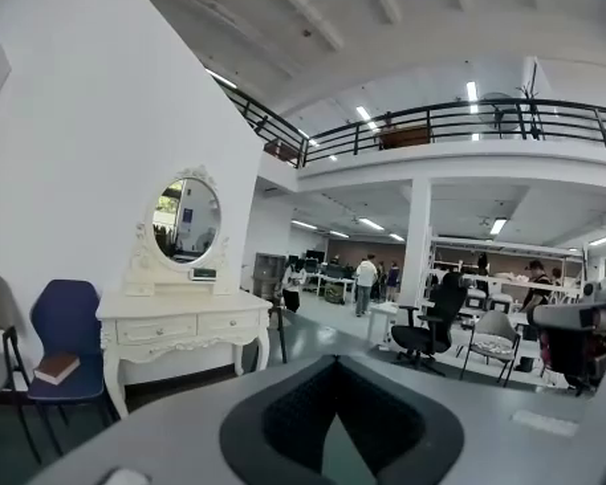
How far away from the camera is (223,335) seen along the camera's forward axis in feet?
3.49

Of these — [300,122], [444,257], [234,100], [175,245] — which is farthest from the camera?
[300,122]

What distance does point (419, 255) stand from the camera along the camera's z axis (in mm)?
2239

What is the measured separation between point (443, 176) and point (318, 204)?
3.25 metres

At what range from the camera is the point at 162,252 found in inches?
45.93

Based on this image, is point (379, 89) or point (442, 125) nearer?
point (442, 125)

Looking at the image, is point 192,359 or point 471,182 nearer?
point 192,359

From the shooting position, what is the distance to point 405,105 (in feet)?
12.96

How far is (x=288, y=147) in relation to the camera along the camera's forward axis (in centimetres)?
403.4

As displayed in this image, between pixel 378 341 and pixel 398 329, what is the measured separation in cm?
93.1

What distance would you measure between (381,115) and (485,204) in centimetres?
249.0

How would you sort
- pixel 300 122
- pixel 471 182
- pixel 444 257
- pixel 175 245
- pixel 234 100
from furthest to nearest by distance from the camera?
1. pixel 300 122
2. pixel 444 257
3. pixel 234 100
4. pixel 471 182
5. pixel 175 245

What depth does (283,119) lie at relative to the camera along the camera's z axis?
3657 millimetres

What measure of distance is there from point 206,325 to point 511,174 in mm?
3150

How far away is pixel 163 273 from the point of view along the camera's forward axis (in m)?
1.16

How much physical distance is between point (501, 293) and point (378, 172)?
7.722ft

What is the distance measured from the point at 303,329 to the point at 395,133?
3.46 m

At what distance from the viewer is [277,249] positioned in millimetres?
5223

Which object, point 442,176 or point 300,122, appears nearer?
point 442,176

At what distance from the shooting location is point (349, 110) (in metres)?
4.76

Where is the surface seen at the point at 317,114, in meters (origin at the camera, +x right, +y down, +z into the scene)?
(0.303, -3.403, 4.910)

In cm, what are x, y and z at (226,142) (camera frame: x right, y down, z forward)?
(-58.6, -75.2, 142.8)

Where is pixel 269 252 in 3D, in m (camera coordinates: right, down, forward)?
(-0.837, 0.243, 5.060)
